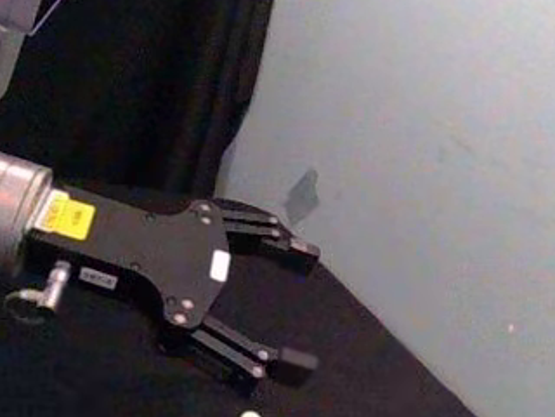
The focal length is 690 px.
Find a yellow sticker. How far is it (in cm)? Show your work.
Location: (66, 218)
Opposite edges: (47, 208), (88, 227)
Size in the image = √((88 - 47)² + (227 - 208)²) = 45 px
True size ≈ 2.2 cm
Depth = focal length × true size / size in the image = 690 × 2.2 / 45 = 33.7 cm
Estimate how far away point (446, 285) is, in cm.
59.1
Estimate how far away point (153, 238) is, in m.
0.342
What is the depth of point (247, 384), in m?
0.312
